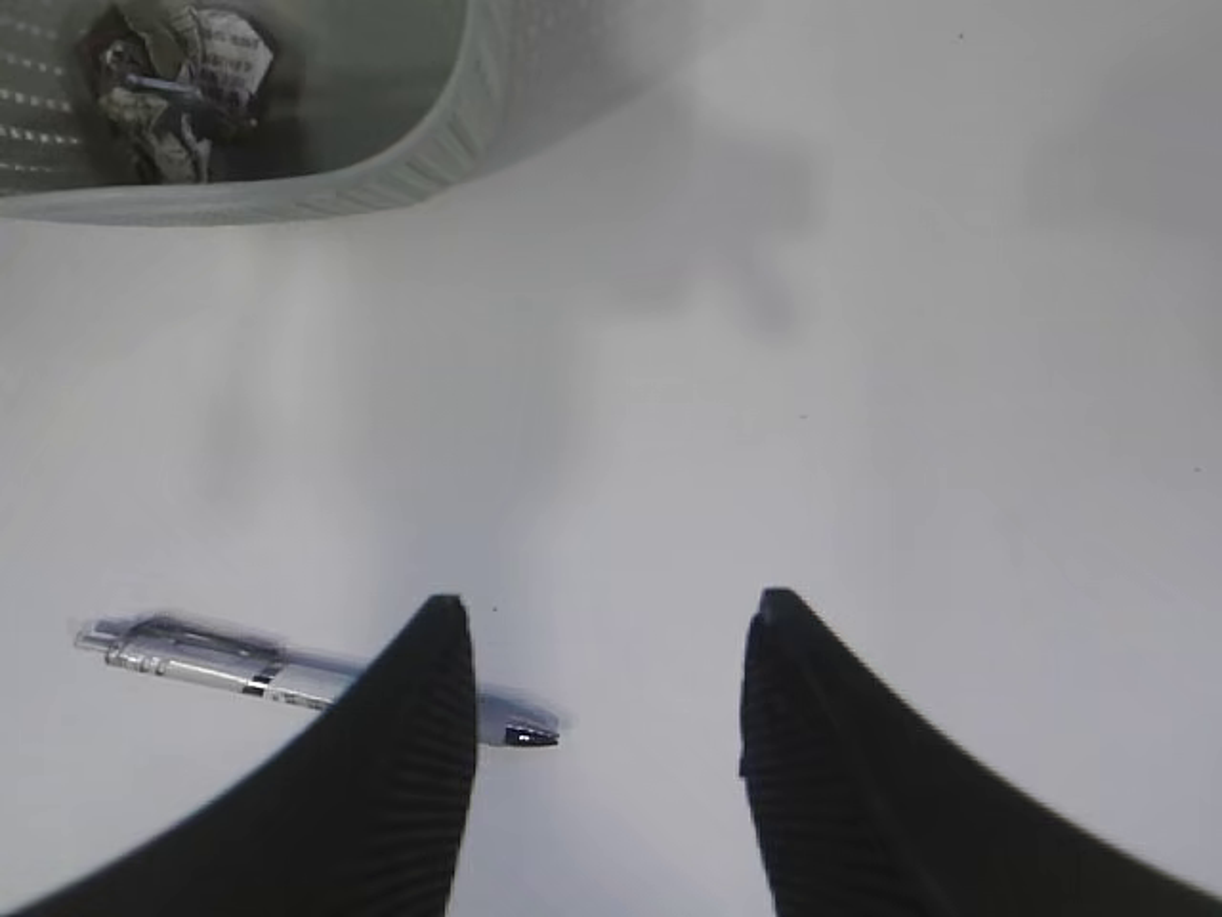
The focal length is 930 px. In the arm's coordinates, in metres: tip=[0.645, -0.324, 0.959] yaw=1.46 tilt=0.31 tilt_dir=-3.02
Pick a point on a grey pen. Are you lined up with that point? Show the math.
Grey pen: at (210, 654)
Spot straight below the gripper: (635, 436)
Gap right in the image ≈ -0.129 m
Gap up in the image ≈ -0.065 m
Image right, in the arm's axes = (cos(yaw), sin(yaw)) = (cos(1.46), sin(1.46)) = (0.111, 0.994)
Image up, in the arm's axes = (-sin(yaw), cos(yaw)) = (-0.994, 0.111)
Move = gap right * image right + gap up * image up = -0.129 * (0.111, 0.994) + (-0.065) * (-0.994, 0.111) = (0.050, -0.135) m
New position = tip + move = (0.645, -0.324) + (0.050, -0.135) = (0.695, -0.459) m
Length of the move = sqrt(0.050^2 + (-0.135)^2) = 0.144 m
Lined up (within 0.02 m)? 0.144 >= 0.02, so no
